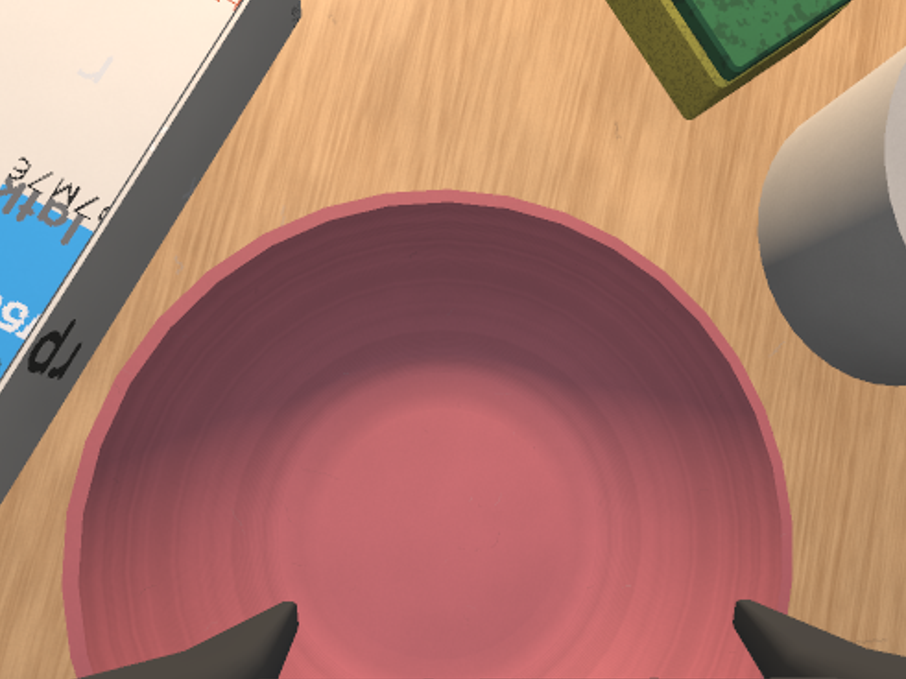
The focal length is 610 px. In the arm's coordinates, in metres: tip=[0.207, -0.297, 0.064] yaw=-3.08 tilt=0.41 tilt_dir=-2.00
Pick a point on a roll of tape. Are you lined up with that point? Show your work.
Roll of tape: pixel (879, 227)
Where the gripper would land: (493, 594)
Error right in the picture ≈ 0.093 m
Error up in the picture ≈ 0.096 m
Picture right, in the arm's axes = (cos(yaw), sin(yaw)) = (cos(-3.08), sin(-3.08)) = (-0.998, -0.062)
Picture up, in the arm's axes = (-sin(yaw), cos(yaw)) = (0.062, -0.998)
Move = error right · picture right + error up · picture up = 0.093 · (-0.998, -0.062) + 0.096 · (0.062, -0.998) = (-0.087, -0.102) m
Target = tip + move = (0.207, -0.297) + (-0.087, -0.102) = (0.120, -0.399) m
Length of the move = √((-0.087)² + (-0.102)²) = 0.134 m
Lined up (within 0.02 m)? 0.134 ≥ 0.02, so no
